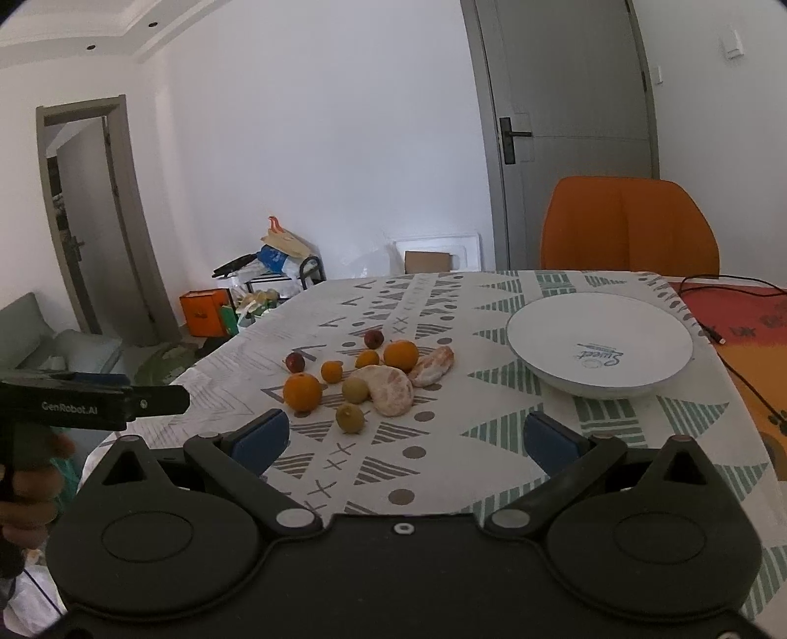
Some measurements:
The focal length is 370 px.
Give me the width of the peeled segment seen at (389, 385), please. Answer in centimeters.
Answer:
4 cm
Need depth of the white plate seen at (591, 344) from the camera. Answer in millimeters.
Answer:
379 mm
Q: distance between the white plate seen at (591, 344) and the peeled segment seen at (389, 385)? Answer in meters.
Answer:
0.23 m
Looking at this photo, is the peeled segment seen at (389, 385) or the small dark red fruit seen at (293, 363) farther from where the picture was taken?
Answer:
the small dark red fruit
